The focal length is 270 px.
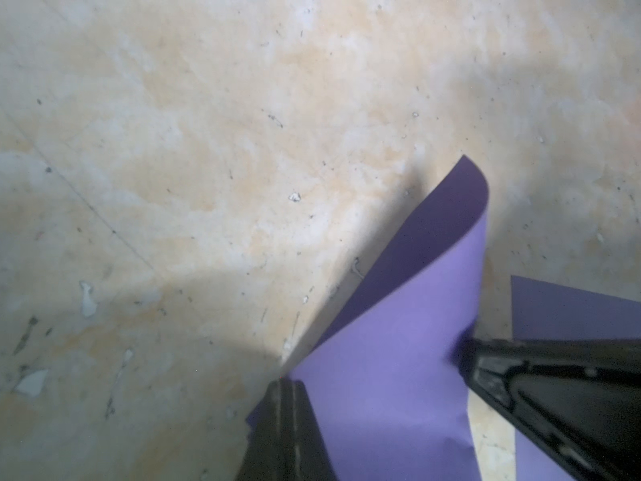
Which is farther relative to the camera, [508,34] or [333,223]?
[508,34]

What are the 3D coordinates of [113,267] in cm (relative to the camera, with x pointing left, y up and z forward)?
(5.8, -0.7, 7.0)

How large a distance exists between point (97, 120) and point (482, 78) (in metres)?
0.167

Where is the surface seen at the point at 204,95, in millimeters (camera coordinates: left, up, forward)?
(38, 44, 84)

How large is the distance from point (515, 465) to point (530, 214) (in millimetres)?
105

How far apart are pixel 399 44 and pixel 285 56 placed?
0.180 ft

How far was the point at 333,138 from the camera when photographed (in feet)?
0.334

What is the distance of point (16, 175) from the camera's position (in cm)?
6.2

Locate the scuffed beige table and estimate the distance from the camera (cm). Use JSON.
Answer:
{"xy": [166, 167], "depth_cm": 7.7}

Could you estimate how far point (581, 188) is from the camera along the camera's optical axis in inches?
6.72

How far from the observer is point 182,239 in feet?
0.254

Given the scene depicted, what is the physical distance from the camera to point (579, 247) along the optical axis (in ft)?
0.531

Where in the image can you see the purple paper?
(387, 387)

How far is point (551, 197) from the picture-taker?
0.157m

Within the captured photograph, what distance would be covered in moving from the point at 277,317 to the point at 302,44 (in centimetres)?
9.3

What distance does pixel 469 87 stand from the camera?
0.453 ft

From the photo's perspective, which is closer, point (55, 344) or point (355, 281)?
point (55, 344)

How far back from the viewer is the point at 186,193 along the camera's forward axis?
7.9 cm
